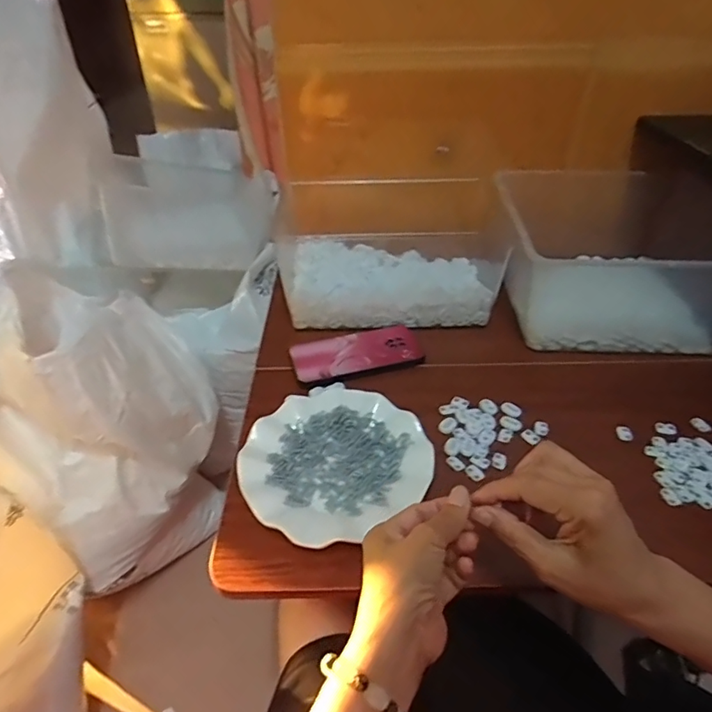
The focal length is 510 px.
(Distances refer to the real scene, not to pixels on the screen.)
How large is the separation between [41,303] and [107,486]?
314mm

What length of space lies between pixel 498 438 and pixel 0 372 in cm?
64.4

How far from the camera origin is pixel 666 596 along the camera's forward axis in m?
0.321

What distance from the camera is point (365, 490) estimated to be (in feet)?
1.602

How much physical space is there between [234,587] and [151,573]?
584 millimetres

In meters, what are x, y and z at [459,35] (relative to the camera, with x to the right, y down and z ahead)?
(0.153, -0.475, 0.757)

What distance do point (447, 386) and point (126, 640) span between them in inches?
29.25

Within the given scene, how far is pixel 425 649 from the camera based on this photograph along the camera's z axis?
0.991 feet

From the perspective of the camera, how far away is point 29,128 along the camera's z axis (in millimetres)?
833

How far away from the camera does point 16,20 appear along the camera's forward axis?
76.0 centimetres

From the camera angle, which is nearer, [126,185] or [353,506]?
[353,506]

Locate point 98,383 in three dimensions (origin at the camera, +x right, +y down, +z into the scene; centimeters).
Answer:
(-35.1, 3.8, 69.8)

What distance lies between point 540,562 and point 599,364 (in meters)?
0.382

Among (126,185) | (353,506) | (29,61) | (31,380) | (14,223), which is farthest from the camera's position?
(126,185)

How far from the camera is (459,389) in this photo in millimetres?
595

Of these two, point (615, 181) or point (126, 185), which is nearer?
point (615, 181)

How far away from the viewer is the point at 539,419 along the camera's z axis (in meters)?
0.563

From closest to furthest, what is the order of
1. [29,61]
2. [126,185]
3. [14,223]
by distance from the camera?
[29,61], [14,223], [126,185]

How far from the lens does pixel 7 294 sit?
0.718 metres

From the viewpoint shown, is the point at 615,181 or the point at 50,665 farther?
the point at 615,181

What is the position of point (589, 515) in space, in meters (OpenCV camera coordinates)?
(0.148, 0.101, 0.323)

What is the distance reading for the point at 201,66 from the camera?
167.7 cm

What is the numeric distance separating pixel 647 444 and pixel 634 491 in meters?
0.073
